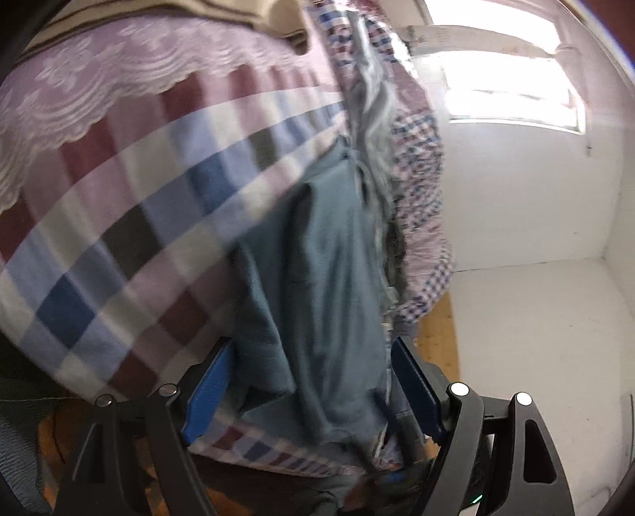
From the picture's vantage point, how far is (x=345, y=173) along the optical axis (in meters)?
0.236

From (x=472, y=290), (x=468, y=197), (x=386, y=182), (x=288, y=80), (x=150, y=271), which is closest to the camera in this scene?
(x=150, y=271)

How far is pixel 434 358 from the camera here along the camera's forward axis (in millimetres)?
1234

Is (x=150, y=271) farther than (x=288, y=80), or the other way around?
(x=288, y=80)

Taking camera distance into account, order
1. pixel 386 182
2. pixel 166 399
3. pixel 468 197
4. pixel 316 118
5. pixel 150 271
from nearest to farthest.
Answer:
pixel 166 399, pixel 150 271, pixel 316 118, pixel 386 182, pixel 468 197

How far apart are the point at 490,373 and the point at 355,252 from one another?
1.443m

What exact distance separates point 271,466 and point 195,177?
27.8 centimetres

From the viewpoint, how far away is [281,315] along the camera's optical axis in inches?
6.01

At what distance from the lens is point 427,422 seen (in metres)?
0.066

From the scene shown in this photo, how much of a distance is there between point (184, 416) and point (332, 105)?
1.602 feet

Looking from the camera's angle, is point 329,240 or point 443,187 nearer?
point 329,240

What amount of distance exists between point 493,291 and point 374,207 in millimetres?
1545

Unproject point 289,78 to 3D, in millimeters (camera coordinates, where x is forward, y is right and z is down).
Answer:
(163, -22, -150)

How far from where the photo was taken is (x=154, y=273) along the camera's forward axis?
0.307 ft

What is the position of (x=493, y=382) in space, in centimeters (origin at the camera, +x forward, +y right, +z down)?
(100.9, 103.4, 69.8)

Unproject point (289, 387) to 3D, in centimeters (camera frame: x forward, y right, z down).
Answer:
(12.2, -1.5, 7.2)

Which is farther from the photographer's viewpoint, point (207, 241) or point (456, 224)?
point (456, 224)

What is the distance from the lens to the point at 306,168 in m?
0.187

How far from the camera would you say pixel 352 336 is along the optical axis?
0.801 ft

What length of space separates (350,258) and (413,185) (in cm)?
88.7

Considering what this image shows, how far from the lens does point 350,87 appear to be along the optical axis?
1.703 feet

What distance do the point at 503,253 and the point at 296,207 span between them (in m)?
2.034

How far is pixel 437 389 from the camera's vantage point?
2.71 inches
